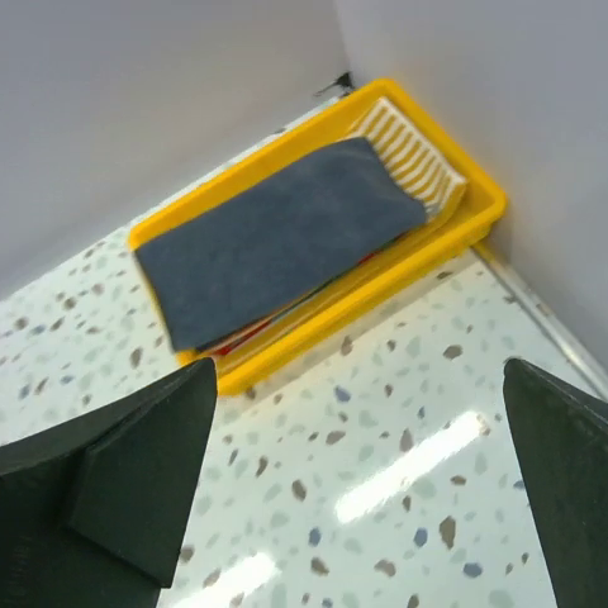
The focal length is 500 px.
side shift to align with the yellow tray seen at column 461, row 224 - right: 10cm
